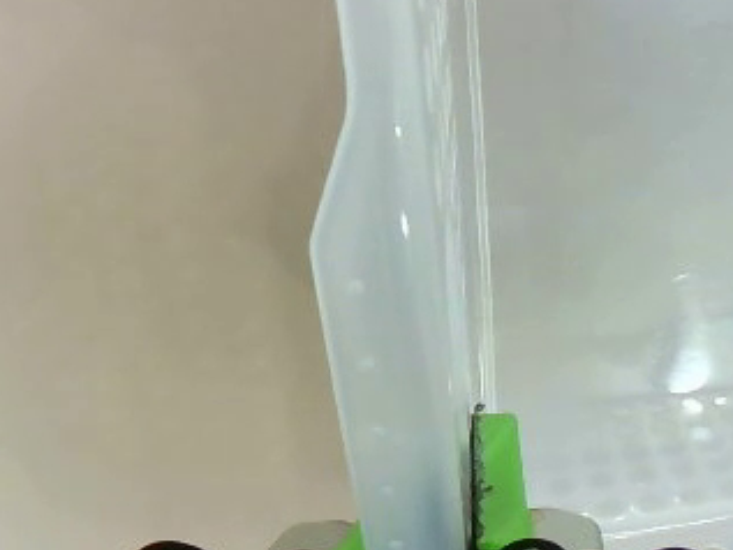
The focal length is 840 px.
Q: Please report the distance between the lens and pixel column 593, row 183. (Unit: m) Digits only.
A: 0.189
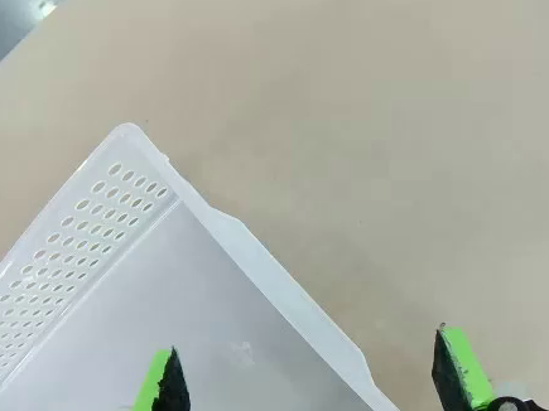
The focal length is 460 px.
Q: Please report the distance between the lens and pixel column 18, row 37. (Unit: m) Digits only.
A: 1.366
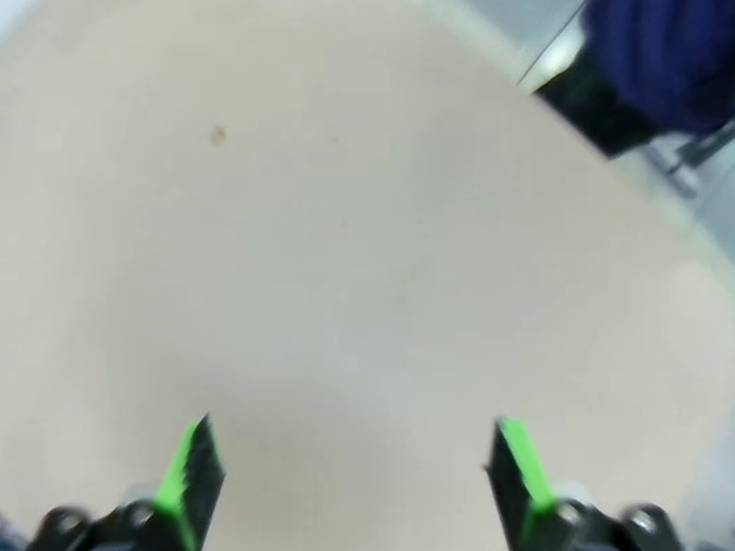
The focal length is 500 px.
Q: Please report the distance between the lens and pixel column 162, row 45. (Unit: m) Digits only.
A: 0.375
